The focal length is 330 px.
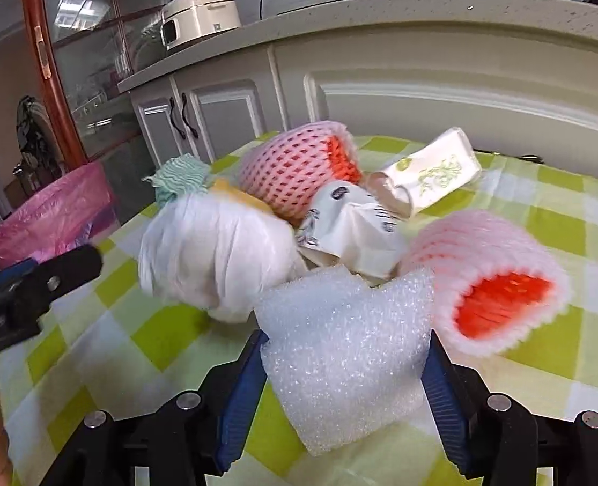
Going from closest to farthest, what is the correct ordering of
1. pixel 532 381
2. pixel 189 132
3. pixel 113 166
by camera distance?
pixel 532 381, pixel 189 132, pixel 113 166

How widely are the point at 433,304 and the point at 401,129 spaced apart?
1.283ft

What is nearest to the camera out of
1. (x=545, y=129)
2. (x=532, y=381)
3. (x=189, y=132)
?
(x=532, y=381)

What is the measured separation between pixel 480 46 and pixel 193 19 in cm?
96.9

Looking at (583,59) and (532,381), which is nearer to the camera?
(532,381)

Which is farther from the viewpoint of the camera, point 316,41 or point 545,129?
point 316,41

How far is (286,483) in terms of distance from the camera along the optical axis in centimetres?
12.7

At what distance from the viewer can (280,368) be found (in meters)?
0.105

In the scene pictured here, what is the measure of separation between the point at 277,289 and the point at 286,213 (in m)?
0.133

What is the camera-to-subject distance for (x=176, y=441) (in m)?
0.064

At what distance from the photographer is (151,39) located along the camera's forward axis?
1.109 metres

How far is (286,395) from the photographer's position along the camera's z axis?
0.107 m

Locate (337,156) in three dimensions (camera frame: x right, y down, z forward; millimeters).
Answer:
(29, -68, 254)

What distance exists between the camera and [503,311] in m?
0.109

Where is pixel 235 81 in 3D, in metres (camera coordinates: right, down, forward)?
(-0.139, -0.329, 0.613)

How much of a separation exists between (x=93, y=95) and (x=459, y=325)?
4.559 ft

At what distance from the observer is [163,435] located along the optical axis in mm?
65

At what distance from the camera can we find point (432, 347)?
0.342ft

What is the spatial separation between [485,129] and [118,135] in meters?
1.302

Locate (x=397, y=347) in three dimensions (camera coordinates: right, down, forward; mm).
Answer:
(33, 36, 106)

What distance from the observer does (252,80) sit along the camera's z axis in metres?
0.574

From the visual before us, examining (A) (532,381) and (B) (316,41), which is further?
(B) (316,41)

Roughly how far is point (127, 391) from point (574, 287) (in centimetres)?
31.8
